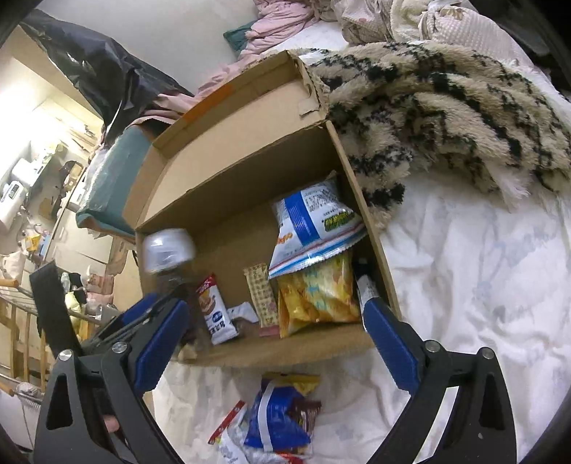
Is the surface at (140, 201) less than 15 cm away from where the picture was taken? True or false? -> false
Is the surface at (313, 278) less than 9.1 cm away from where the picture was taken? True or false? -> false
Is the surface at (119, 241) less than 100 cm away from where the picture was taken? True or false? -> false
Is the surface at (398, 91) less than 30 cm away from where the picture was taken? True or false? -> true
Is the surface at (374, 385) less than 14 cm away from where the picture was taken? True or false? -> false
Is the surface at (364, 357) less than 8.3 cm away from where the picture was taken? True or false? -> false
